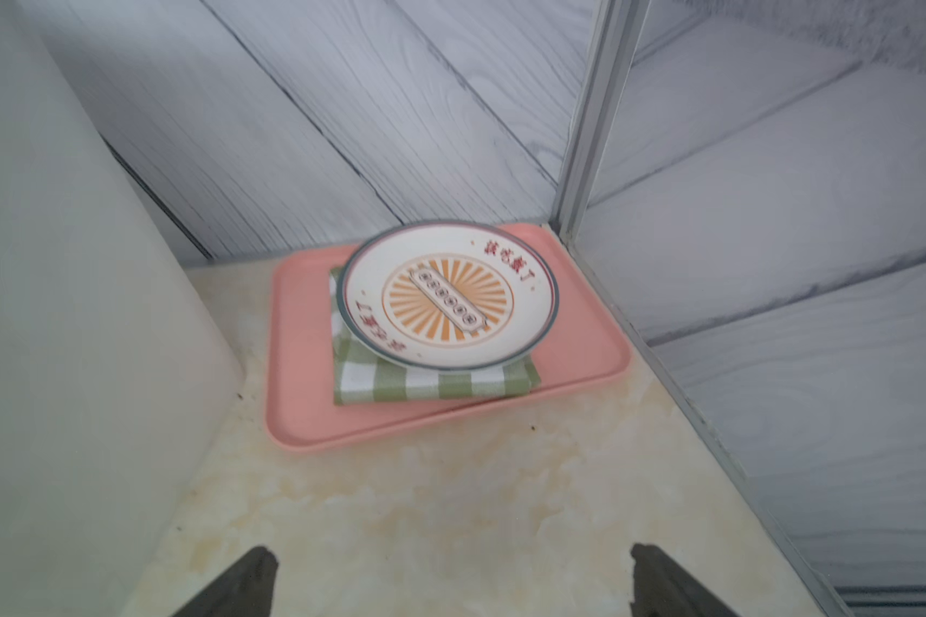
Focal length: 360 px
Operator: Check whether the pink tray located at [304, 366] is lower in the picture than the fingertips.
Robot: no
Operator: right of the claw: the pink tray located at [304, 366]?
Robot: no
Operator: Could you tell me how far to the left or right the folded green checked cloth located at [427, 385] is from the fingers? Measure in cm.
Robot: left 2.4 cm
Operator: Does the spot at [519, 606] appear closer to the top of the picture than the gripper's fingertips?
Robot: no
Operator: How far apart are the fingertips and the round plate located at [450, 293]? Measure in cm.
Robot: 25.1 cm
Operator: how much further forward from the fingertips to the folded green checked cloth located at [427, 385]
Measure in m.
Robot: 0.167 m
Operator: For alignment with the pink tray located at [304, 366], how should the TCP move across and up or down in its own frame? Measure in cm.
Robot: left 12.7 cm; down 6.4 cm
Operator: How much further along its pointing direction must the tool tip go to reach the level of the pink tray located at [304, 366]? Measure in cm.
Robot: 19.5 cm
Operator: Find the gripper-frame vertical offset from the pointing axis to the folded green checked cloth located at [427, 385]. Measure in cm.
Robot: down 6.2 cm
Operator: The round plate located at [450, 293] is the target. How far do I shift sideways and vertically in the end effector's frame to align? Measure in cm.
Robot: left 0.8 cm; down 2.5 cm
